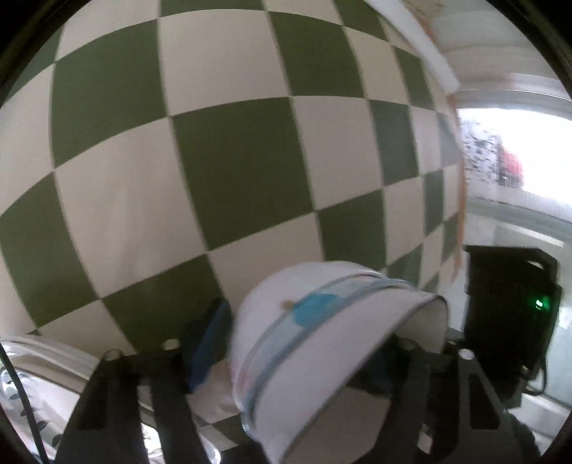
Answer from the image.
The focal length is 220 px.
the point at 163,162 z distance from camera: 3.7 in
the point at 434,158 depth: 8.5 in
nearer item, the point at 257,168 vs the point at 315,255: the point at 257,168
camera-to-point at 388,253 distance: 7.8 in
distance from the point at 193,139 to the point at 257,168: 1.6 in
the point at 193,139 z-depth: 3.8 in
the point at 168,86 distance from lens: 3.2 in
